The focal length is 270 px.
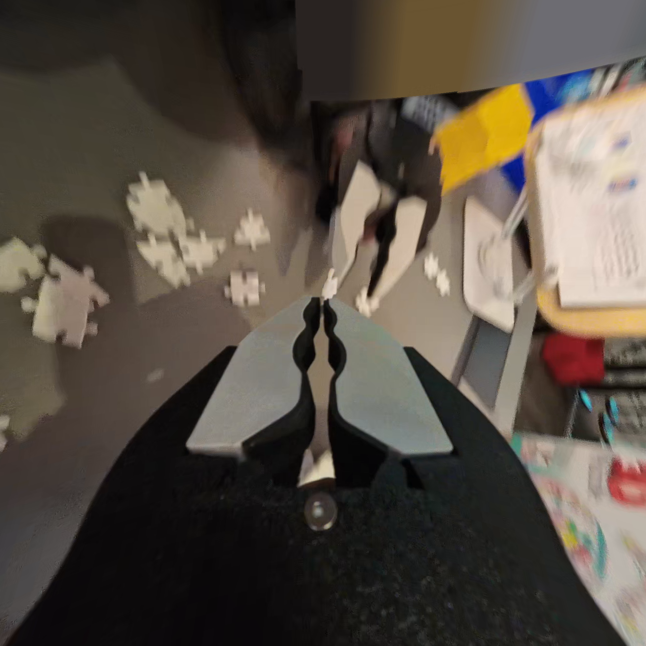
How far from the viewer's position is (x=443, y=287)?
43.7cm

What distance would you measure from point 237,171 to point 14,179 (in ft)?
0.546

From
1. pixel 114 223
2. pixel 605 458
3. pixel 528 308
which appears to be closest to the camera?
pixel 114 223

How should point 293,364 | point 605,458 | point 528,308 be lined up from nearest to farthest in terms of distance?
point 293,364 → point 605,458 → point 528,308

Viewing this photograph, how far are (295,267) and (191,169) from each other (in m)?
0.133

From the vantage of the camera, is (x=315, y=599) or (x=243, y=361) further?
(x=243, y=361)

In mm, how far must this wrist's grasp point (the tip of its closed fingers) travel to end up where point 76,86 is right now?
276

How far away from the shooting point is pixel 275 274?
0.939 ft

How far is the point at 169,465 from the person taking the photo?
0.059 metres

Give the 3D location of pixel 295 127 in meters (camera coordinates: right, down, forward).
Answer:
(-0.033, -0.239, 0.330)

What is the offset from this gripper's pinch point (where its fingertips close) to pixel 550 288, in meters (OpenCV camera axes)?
(0.300, -0.035, 0.214)

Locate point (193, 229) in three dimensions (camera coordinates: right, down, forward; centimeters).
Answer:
(-11.9, -8.5, 24.8)

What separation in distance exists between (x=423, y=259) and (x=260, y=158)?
273mm

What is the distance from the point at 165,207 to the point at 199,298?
0.275 ft

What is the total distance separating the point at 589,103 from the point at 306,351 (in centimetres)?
58.6

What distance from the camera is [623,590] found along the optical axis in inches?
9.50

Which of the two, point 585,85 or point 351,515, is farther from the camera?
point 585,85

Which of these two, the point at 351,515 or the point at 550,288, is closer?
the point at 351,515

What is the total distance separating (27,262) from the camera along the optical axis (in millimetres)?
184

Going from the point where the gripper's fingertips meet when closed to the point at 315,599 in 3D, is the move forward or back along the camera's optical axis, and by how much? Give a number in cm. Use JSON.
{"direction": "back", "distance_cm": 10.3}

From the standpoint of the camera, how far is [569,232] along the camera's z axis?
360mm

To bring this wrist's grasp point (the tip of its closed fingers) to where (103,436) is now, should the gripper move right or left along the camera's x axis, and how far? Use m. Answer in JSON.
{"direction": "left", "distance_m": 0.155}

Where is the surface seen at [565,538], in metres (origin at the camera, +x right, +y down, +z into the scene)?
(0.258, 0.230, 0.289)

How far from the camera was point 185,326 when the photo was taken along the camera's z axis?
0.761 ft

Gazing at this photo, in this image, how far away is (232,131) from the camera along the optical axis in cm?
28.5

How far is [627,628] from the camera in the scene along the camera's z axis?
227 millimetres
